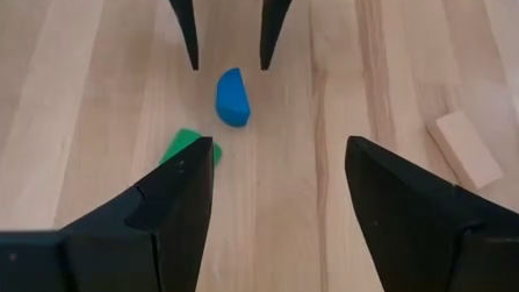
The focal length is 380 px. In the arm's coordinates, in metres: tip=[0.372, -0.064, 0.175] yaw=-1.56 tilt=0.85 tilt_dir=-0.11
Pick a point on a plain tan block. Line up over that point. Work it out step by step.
Plain tan block: at (468, 156)
Spot straight below the gripper: (225, 240)
Gap right in the picture ≈ 0.188 m
Gap up in the picture ≈ 0.061 m
Picture right, in the arm's axes = (cos(yaw), sin(yaw)) = (cos(-1.56), sin(-1.56)) = (0.011, -1.000)
Picture up, in the arm's axes = (-sin(yaw), cos(yaw)) = (1.000, 0.011)
Move = gap right · picture right + gap up · picture up = 0.188 · (0.011, -1.000) + 0.061 · (1.000, 0.011) = (0.063, -0.187) m
Target = tip + move = (0.372, -0.064) + (0.063, -0.187) = (0.435, -0.251) m
Distance to move = √(0.063² + (-0.187)²) = 0.197 m
Already lined up (within 0.02 m)? 0.197 ≥ 0.02, so no
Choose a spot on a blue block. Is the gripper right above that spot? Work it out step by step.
Blue block: at (231, 100)
Spot straight below the gripper: (225, 240)
Gap right in the picture ≈ 0.000 m
Gap up in the picture ≈ 0.092 m
Picture right, in the arm's axes = (cos(yaw), sin(yaw)) = (cos(-1.56), sin(-1.56)) = (0.011, -1.000)
Picture up, in the arm's axes = (-sin(yaw), cos(yaw)) = (1.000, 0.011)
Move = gap right · picture right + gap up · picture up = 0.000 · (0.011, -1.000) + 0.092 · (1.000, 0.011) = (0.092, 0.001) m
Target = tip + move = (0.372, -0.064) + (0.092, 0.001) = (0.464, -0.063) m
Distance to move = √(0.092² + 0.001²) = 0.092 m
Lined up (within 0.02 m)? 0.092 ≥ 0.02, so no
